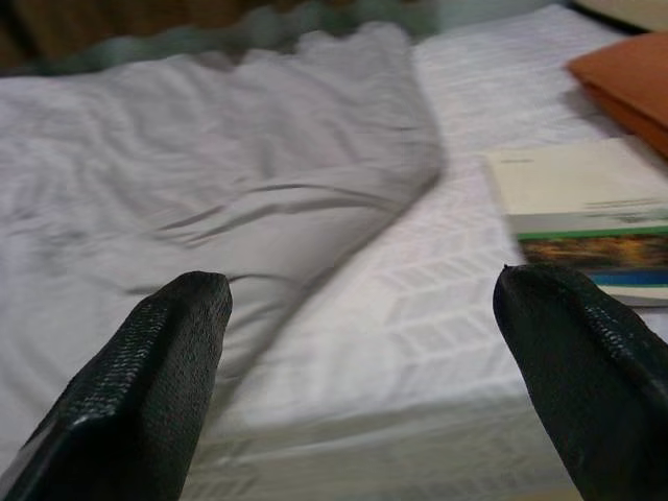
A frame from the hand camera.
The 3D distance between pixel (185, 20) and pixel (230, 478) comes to 100.3 cm.
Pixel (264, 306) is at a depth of 40.4 cm.
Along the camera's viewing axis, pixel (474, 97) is 76.0 cm out.
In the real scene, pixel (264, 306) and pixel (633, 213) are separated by 41.5 cm, point to point.
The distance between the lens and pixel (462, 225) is 50.1 cm.
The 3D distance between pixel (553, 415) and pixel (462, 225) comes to 44.1 cm.
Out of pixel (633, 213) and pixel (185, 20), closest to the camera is pixel (633, 213).
